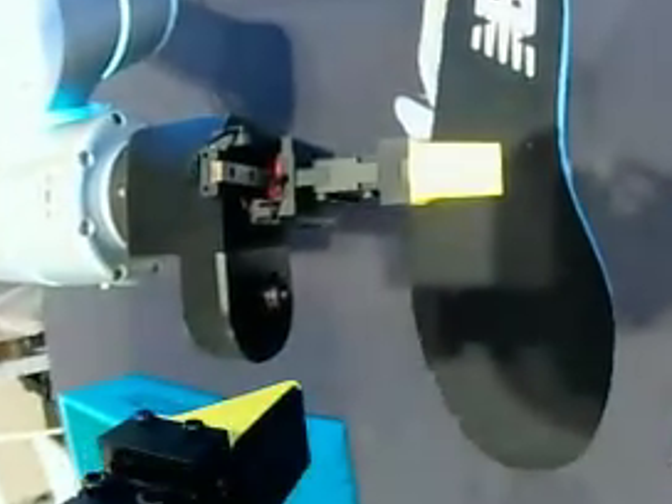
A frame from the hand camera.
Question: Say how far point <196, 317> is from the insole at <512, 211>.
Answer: 6 in

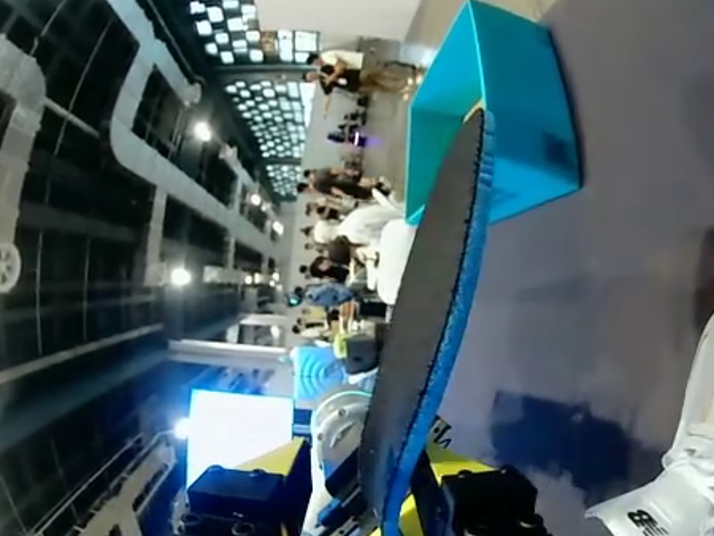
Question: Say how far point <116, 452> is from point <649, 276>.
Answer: 255 in

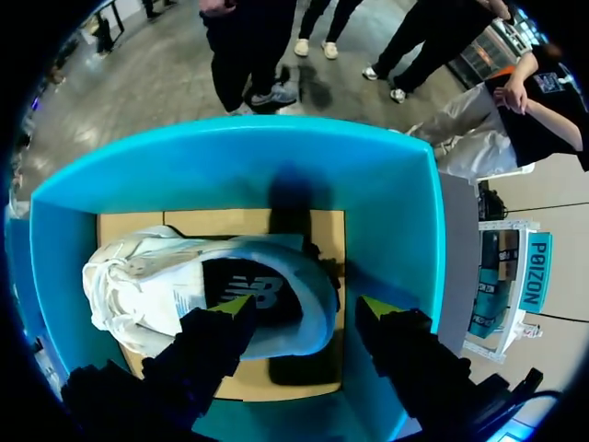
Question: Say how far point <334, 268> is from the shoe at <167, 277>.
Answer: 7 in

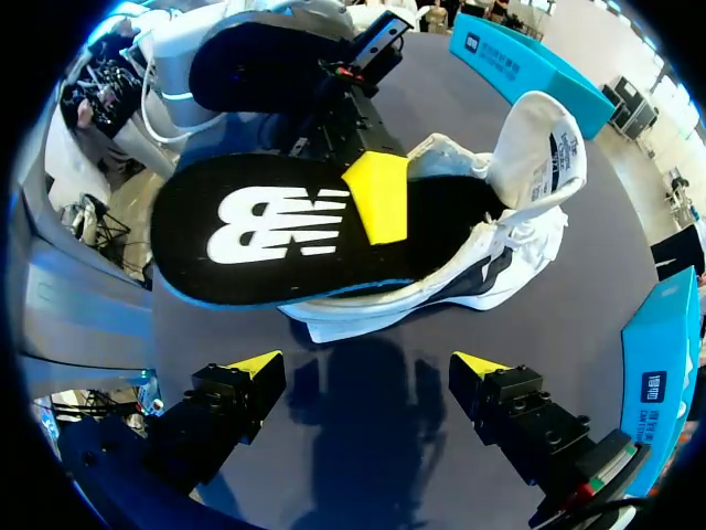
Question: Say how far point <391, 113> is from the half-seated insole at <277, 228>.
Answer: 12 in

